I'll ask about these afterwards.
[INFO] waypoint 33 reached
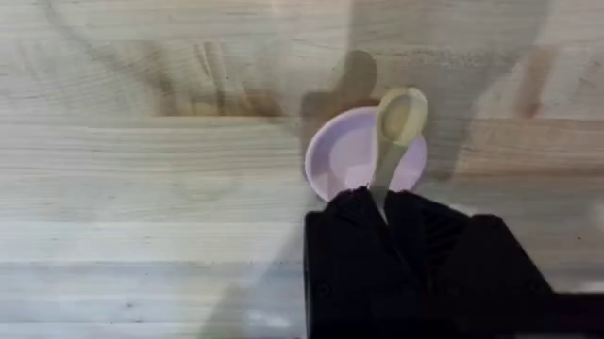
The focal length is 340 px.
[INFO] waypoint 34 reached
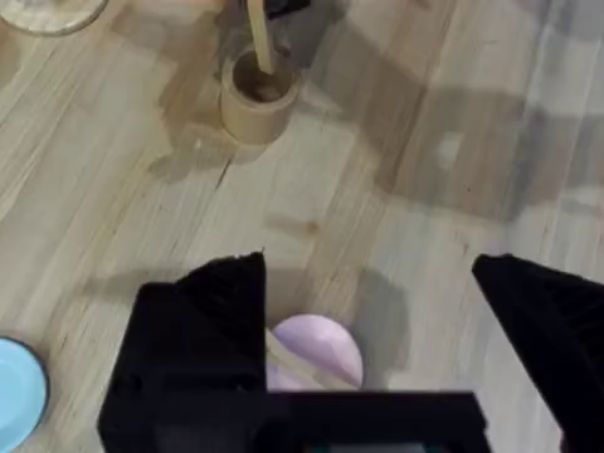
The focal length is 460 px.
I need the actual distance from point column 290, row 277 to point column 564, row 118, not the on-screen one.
29.7 centimetres
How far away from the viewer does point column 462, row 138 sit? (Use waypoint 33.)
22.9 centimetres
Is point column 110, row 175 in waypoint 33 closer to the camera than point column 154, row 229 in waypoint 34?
Yes
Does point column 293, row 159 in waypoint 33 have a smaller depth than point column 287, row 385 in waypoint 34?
Yes
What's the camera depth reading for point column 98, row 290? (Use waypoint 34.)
33.1 centimetres
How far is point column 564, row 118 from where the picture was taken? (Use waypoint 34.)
44.1 centimetres
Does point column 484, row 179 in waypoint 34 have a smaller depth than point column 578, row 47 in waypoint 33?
No
